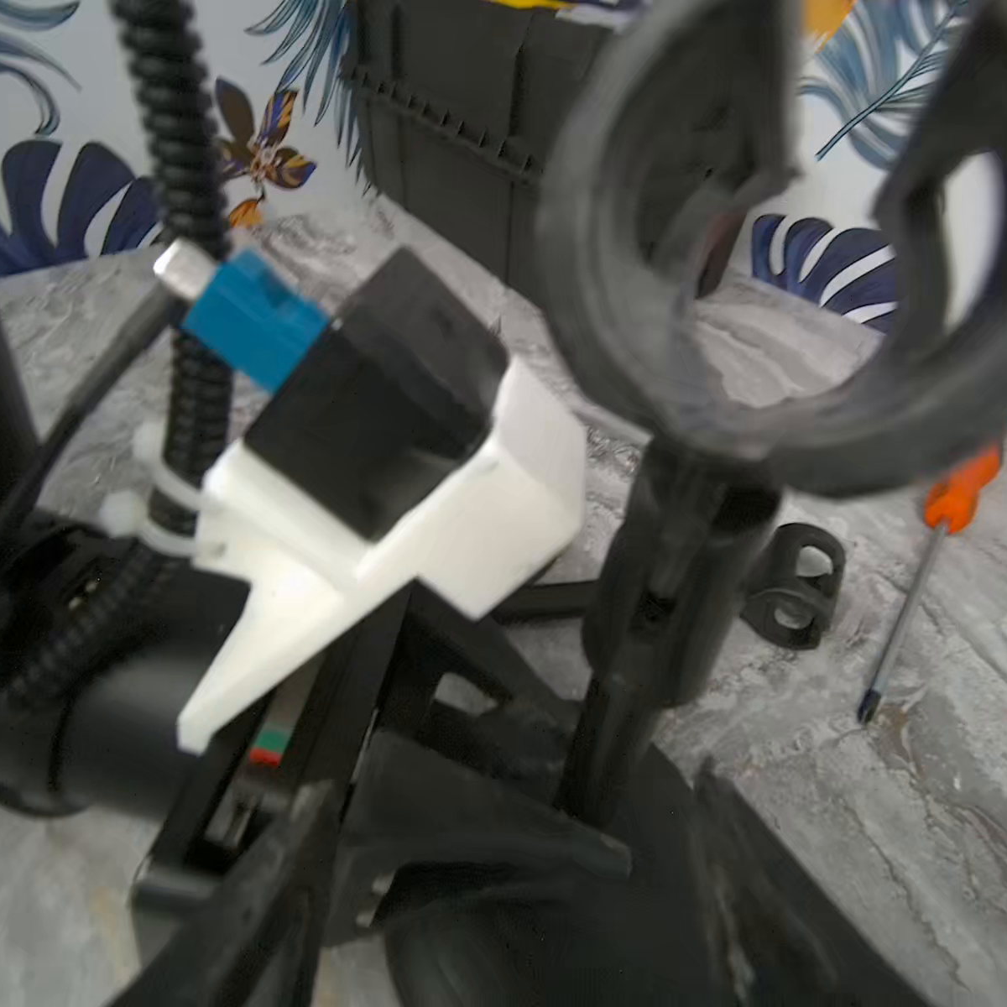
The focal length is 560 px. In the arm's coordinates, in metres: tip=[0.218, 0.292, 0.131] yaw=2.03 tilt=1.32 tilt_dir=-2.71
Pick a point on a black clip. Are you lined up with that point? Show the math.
Black clip: at (783, 599)
Spot straight below the gripper: (485, 983)
Gap right in the picture ≈ 0.128 m
Gap up in the picture ≈ 0.126 m
Picture right, in the arm's axes = (cos(yaw), sin(yaw)) = (cos(2.03), sin(2.03)) = (-0.443, 0.896)
Picture up, in the arm's axes = (-sin(yaw), cos(yaw)) = (-0.896, -0.443)
Move = gap right * picture right + gap up * picture up = 0.128 * (-0.443, 0.896) + 0.126 * (-0.896, -0.443) = (-0.170, 0.059) m
Goal = tip + move = (0.218, 0.292) + (-0.170, 0.059) = (0.048, 0.351) m
Length of the move = sqrt((-0.170)^2 + 0.059^2) = 0.180 m
Lined up (within 0.02 m)? 0.180 >= 0.02, so no
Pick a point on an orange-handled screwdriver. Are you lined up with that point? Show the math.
Orange-handled screwdriver: at (951, 501)
Spot straight below the gripper: (485, 983)
Gap right in the picture ≈ 0.260 m
Gap up in the picture ≈ 0.208 m
Picture right, in the arm's axes = (cos(yaw), sin(yaw)) = (cos(2.03), sin(2.03)) = (-0.443, 0.896)
Picture up, in the arm's axes = (-sin(yaw), cos(yaw)) = (-0.896, -0.443)
Move = gap right * picture right + gap up * picture up = 0.260 * (-0.443, 0.896) + 0.208 * (-0.896, -0.443) = (-0.302, 0.141) m
Goal = tip + move = (0.218, 0.292) + (-0.302, 0.141) = (-0.084, 0.433) m
Length of the move = sqrt((-0.302)^2 + 0.141^2) = 0.333 m
Lined up (within 0.02 m)? 0.333 >= 0.02, so no
